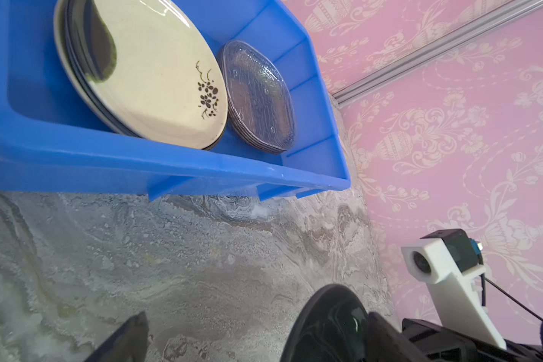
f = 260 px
- how much to nudge the hand left or right for the cream plate at (135, 53)
[A] 0.107 m to the left
[B] 0.107 m to the right
- A
- how much to nudge the hand left or right for the blue plastic bin at (44, 144)
[A] 0.074 m to the right
[B] 0.074 m to the left
- B
- How far away from the viewer does the cream plate at (135, 53) sit?
[A] 0.228 m
[B] 0.113 m
- A
- Distance from the jaw tips to the blue plastic bin at (44, 144) along the approach axis?
- 0.023 m.
